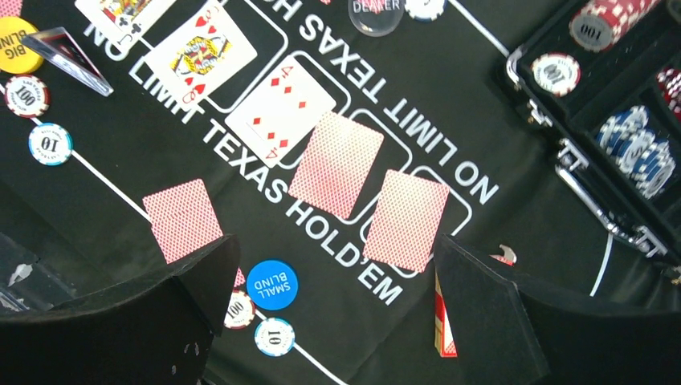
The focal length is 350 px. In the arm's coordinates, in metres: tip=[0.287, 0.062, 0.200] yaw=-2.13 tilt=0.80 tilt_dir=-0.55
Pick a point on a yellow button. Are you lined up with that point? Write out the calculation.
Yellow button: pixel (20, 60)
Spot straight below the gripper: (337, 202)
Error right in the picture ≈ -0.292 m
Error up in the picture ≈ 0.133 m
Picture right, in the arm's axes = (cos(yaw), sin(yaw)) = (cos(-2.13), sin(-2.13)) = (-0.531, -0.848)
Picture up, in the arm's axes = (-sin(yaw), cos(yaw)) = (0.848, -0.531)
Move = error right × picture right + error up × picture up = -0.292 × (-0.531, -0.848) + 0.133 × (0.848, -0.531) = (0.268, 0.177) m
Goal = tip + move = (0.287, 0.062) + (0.268, 0.177) = (0.555, 0.239) m
Distance to move = √(0.268² + 0.177²) = 0.321 m
Lined up (within 0.02 m)? 0.321 ≥ 0.02, so no
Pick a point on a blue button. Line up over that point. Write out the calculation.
Blue button: pixel (273, 280)
Spot straight below the gripper: (337, 202)
Error right in the picture ≈ -0.062 m
Error up in the picture ≈ -0.076 m
Picture right, in the arm's axes = (cos(yaw), sin(yaw)) = (cos(-2.13), sin(-2.13)) = (-0.531, -0.848)
Picture up, in the arm's axes = (-sin(yaw), cos(yaw)) = (0.848, -0.531)
Move = error right × picture right + error up × picture up = -0.062 × (-0.531, -0.848) + (-0.076) × (0.848, -0.531) = (-0.032, 0.093) m
Goal = tip + move = (0.287, 0.062) + (-0.032, 0.093) = (0.255, 0.155) m
Distance to move = √((-0.032)² + 0.093²) = 0.098 m
Lined up before moving (within 0.02 m)? 0.098 ≥ 0.02, so no
